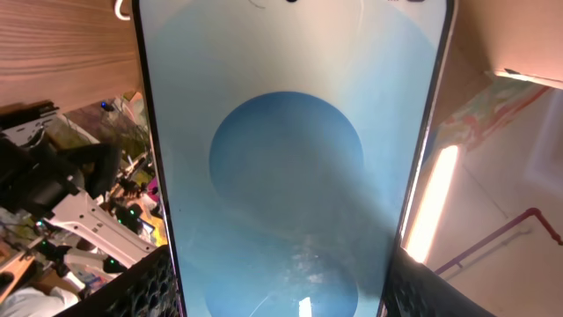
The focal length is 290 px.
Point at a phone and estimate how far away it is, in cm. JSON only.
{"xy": [292, 82], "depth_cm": 6.9}
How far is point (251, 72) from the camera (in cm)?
6.8
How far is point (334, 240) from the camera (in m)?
0.086
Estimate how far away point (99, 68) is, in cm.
60.2
